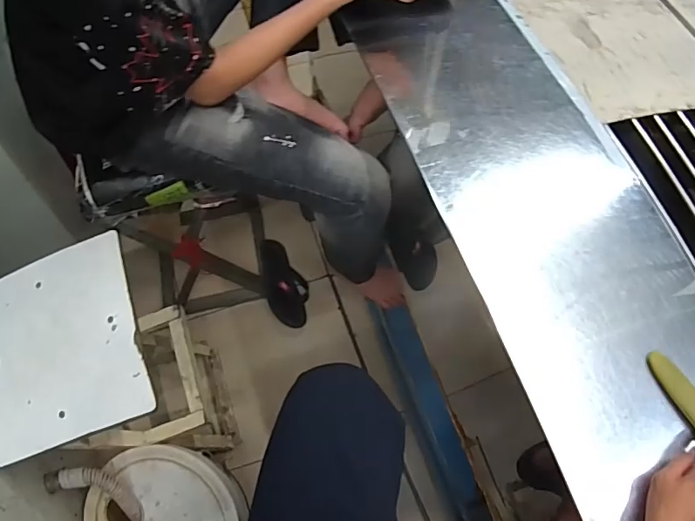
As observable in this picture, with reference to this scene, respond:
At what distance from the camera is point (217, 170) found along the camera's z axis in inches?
30.20

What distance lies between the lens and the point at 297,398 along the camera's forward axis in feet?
2.071

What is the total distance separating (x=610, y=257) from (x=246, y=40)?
21.33 inches

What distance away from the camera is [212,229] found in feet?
4.751

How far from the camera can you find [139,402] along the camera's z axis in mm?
673

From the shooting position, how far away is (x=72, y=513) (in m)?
0.811

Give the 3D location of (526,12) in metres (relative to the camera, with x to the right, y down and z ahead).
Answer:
(0.319, -0.479, 0.897)

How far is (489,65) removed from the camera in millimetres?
752

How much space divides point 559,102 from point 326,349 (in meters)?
0.843

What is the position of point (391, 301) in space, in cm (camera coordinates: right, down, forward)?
(8.8, 8.4, 107.6)

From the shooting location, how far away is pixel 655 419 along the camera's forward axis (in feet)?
1.670

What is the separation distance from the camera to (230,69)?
65.8cm

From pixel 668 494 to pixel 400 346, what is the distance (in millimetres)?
698

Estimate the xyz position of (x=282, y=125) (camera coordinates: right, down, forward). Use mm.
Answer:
(-96, -194, 752)

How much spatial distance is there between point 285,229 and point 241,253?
0.470 ft

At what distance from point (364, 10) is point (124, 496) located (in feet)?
2.893

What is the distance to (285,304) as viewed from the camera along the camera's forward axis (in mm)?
1337
